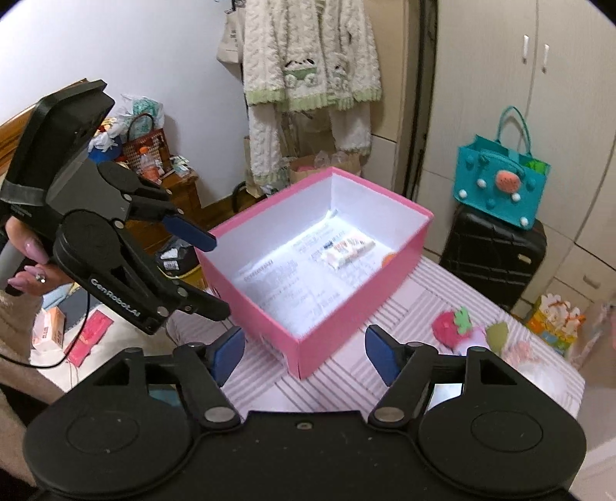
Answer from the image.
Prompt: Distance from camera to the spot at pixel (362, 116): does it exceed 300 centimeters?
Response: No.

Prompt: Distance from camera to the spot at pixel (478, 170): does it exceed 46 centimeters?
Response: Yes.

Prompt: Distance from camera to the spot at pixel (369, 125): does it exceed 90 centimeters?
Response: Yes.

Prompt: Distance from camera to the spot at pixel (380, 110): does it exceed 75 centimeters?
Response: Yes.

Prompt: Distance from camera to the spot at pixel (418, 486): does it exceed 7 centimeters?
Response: No.

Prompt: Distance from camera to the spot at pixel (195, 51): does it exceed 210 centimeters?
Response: No.

